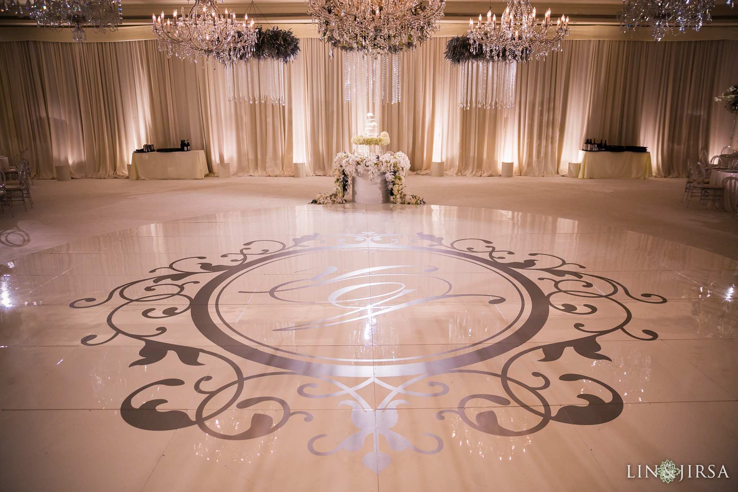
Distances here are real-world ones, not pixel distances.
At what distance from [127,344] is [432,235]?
3454mm

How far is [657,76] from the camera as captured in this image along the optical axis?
10836mm

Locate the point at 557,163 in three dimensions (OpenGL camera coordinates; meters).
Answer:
(4.58, 2.01, -11.34)

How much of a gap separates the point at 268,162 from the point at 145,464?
394 inches

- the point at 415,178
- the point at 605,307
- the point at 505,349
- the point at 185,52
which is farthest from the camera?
the point at 415,178

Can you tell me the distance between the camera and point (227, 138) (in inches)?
445

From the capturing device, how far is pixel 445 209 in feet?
22.6

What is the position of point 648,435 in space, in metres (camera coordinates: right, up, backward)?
(1.24, -0.84, -2.07)

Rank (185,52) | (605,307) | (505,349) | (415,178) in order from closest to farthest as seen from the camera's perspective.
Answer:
(505,349) → (605,307) → (185,52) → (415,178)

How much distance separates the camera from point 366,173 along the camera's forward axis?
716cm

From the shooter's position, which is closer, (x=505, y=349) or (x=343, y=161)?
(x=505, y=349)

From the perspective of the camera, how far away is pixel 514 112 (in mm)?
11070

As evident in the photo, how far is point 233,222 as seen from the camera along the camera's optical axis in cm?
611

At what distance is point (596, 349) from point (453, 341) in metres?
0.85

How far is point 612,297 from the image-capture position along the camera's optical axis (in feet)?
11.8

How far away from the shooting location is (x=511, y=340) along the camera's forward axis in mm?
2910

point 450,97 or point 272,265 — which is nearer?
point 272,265

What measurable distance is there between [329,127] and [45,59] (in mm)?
6736

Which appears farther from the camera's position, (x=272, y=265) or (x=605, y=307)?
(x=272, y=265)

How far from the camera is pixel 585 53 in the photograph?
10.8 m

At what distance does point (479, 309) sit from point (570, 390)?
1.05 metres

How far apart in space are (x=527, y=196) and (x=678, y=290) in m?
4.77

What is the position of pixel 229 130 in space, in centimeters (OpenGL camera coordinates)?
(-339, 280, -1129)
